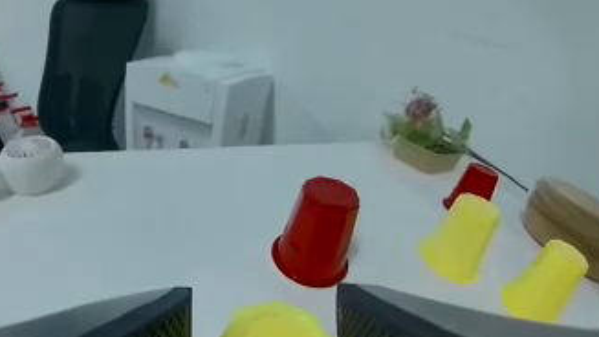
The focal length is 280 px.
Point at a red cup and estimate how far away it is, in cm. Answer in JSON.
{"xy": [312, 250], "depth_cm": 21.8}
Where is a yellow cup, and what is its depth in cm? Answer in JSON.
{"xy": [453, 250], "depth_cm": 24.5}
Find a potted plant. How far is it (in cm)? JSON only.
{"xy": [416, 132], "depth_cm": 53.2}
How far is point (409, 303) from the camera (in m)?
0.069
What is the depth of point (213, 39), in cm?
86.3
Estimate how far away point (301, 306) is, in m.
0.205
